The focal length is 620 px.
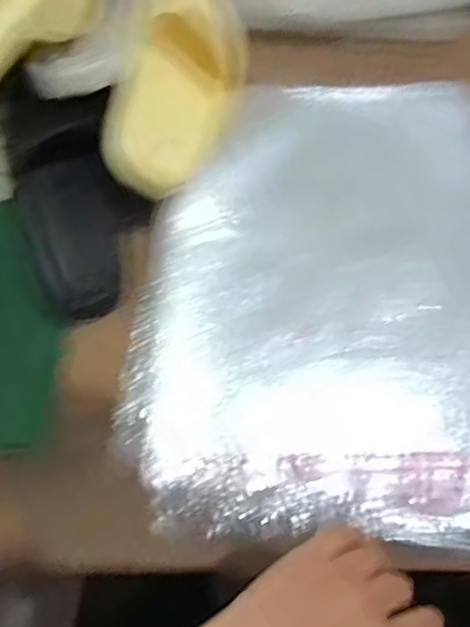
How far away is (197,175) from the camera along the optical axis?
1.865 ft

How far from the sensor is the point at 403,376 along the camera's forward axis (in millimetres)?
524

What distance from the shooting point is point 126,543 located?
52.9cm

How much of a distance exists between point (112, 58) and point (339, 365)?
1.091 ft

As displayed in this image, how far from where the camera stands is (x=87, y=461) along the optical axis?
55.0 cm

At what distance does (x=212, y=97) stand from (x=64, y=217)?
0.572 ft

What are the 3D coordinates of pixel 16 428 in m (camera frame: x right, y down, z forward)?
(-0.192, 0.102, 0.545)

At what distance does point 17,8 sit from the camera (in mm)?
525

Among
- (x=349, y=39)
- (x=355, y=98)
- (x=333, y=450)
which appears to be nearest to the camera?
(x=333, y=450)

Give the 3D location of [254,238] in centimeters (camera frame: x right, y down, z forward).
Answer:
(1.8, -6.7, 57.1)

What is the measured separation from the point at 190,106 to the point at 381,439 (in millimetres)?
333

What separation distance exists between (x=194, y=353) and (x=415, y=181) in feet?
0.886

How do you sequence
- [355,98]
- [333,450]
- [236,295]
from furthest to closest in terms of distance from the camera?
[355,98]
[236,295]
[333,450]

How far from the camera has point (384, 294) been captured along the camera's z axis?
0.565 meters

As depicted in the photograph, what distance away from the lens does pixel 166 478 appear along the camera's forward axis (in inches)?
19.82

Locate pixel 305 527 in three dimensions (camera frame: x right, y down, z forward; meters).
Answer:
(0.057, 0.174, 0.496)

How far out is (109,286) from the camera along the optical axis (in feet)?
1.855

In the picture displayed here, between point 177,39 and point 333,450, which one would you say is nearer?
point 333,450

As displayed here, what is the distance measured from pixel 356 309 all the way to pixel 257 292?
0.090 metres

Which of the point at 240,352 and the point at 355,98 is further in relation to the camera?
the point at 355,98

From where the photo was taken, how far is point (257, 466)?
50.4 centimetres

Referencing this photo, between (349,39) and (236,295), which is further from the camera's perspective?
(349,39)
